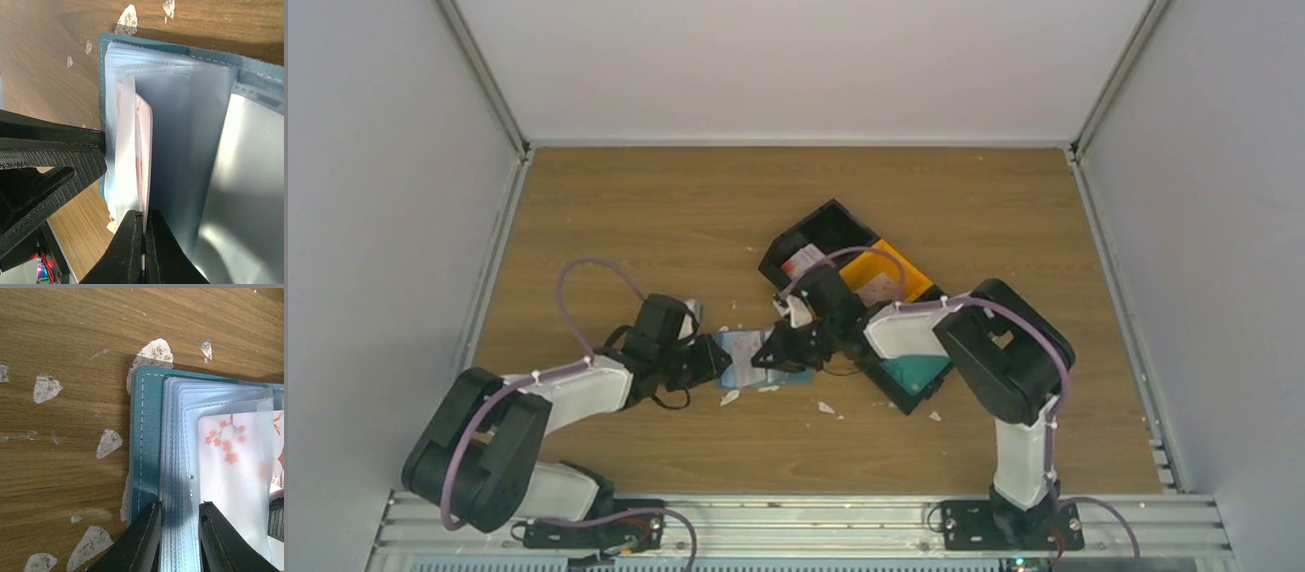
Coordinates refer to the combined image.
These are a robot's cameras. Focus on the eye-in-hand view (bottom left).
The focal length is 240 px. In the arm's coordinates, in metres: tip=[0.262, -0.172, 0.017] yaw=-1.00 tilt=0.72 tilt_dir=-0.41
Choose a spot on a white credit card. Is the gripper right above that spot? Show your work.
White credit card: pixel (239, 461)
Going straight down, the gripper lands at: (179, 517)
Error right in the picture ~ 0.030 m
Error up in the picture ~ 0.020 m
Picture right, in the arm's axes = (cos(yaw), sin(yaw)) = (cos(-1.00), sin(-1.00)) = (0.540, -0.841)
Picture up, in the arm's axes = (-sin(yaw), cos(yaw)) = (0.841, 0.540)
Move = error right * picture right + error up * picture up = 0.030 * (0.540, -0.841) + 0.020 * (0.841, 0.540) = (0.033, -0.014) m
New position = tip + move = (0.262, -0.172) + (0.033, -0.014) = (0.295, -0.186) m
Distance to move = sqrt(0.033**2 + (-0.014)**2) = 0.036 m
Lined up (within 0.02 m)? 0.036 >= 0.02, so no
